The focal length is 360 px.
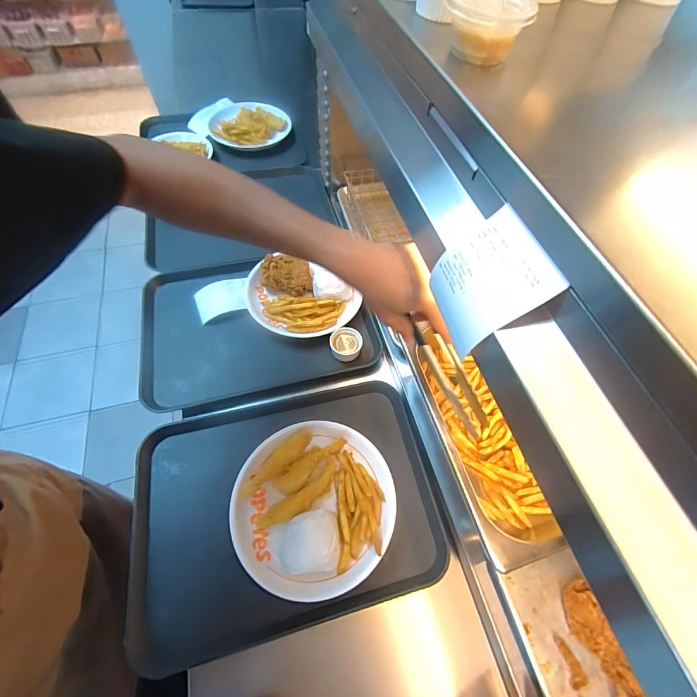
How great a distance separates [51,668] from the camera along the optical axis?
1.472 ft

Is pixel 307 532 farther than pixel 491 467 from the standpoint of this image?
No

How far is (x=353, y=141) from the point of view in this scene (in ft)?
2.455

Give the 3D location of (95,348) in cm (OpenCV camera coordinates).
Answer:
(-104.4, -0.1, 156.0)

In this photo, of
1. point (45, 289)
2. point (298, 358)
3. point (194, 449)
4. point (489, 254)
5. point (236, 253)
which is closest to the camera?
point (489, 254)

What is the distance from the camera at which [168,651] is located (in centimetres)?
45.3

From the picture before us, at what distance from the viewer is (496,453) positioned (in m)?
0.536

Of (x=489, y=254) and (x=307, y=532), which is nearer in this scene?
(x=489, y=254)

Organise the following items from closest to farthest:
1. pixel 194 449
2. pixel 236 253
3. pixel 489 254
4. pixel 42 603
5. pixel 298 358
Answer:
pixel 489 254
pixel 42 603
pixel 194 449
pixel 298 358
pixel 236 253

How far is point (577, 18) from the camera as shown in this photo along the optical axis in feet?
1.420

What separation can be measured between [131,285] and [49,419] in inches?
25.69

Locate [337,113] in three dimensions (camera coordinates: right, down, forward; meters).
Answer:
(-0.021, -0.465, 0.706)

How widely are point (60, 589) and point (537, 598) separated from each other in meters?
0.563

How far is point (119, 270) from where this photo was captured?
1.745 m

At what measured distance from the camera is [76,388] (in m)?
1.474

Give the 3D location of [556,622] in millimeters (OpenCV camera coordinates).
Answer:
(250, 328, 438)

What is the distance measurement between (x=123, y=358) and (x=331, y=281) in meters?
1.247

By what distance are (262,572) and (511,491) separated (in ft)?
1.151

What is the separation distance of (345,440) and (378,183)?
0.589 metres

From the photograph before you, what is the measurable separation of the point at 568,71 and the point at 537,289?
18.10 inches

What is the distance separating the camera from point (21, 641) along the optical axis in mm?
404

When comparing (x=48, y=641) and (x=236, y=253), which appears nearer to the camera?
(x=48, y=641)

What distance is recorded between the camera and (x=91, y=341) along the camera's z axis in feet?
5.168
